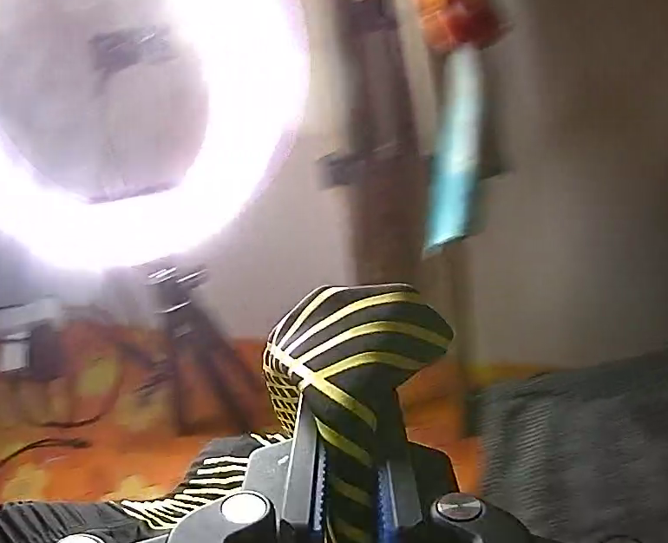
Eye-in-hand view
Query: How far does the camera sit from the surface at (341,195)?
Result: roughly 348 mm
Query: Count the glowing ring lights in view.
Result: One ring light
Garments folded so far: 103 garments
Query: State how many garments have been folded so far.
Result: 103 garments
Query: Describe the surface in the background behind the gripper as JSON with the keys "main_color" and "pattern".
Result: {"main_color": "orange", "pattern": "yellow patches"}
Query: In terms of distance to the camera, which is greater: the surface at (180,408) or the spot seen at (624,484)?
Result: the surface at (180,408)
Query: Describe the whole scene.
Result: A gripper holds a piece of black fabric with yellow stripes in an indoor space. Behind it are a bright ring light, a tripod and an orange patterned surface, with a dark grey textured item on the right. A blurry light-blue and orange-red object is near the top right.
Query: At what distance from the camera does the surface at (173,29) appear?
Result: roughly 338 mm
Query: Which has the lower depth value, the surface at (505,39) or the surface at (526,198)?
Result: the surface at (505,39)
